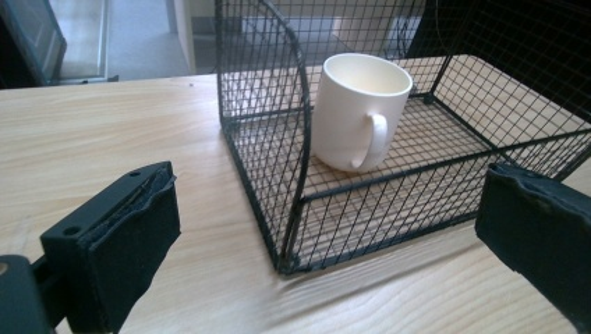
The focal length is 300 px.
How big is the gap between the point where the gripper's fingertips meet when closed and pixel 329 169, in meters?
0.212

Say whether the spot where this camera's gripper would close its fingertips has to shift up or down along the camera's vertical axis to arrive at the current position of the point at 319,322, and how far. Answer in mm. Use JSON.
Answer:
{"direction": "down", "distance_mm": 109}

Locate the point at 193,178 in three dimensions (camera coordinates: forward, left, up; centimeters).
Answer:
(29.6, 10.1, -1.1)

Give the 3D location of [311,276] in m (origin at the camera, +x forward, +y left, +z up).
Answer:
(0.240, -0.013, -0.086)

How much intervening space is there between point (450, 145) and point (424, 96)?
11.0 cm

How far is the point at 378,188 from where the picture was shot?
1.020 feet

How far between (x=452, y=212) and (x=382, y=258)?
3.95 inches

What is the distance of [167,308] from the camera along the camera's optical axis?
0.210 m

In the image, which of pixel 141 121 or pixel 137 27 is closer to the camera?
pixel 141 121

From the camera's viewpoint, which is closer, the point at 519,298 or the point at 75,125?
the point at 519,298

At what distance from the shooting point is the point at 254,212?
0.898ft

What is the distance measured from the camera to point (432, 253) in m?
0.268

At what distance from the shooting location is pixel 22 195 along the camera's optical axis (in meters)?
0.260

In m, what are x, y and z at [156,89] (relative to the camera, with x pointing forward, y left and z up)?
(0.396, 0.183, 0.102)

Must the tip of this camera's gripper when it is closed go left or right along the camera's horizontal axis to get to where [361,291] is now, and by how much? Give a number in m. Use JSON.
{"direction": "right", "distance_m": 0.042}

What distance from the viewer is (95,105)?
14.15 inches

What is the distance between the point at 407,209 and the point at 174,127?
26.9cm

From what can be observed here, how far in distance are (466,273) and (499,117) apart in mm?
309

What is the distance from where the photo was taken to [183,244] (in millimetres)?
246

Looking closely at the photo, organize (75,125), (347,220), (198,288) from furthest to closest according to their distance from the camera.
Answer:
(75,125)
(347,220)
(198,288)

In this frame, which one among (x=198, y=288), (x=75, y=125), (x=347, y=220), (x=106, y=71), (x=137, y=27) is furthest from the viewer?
(x=137, y=27)

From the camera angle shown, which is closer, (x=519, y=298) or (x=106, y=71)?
(x=519, y=298)

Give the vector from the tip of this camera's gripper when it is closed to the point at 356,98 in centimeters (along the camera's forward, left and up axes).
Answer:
(13.7, -4.0, 5.9)

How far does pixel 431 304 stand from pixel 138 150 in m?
0.307

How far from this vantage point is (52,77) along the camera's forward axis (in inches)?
52.76

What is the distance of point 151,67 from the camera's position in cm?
163.8

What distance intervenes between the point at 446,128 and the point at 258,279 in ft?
1.074
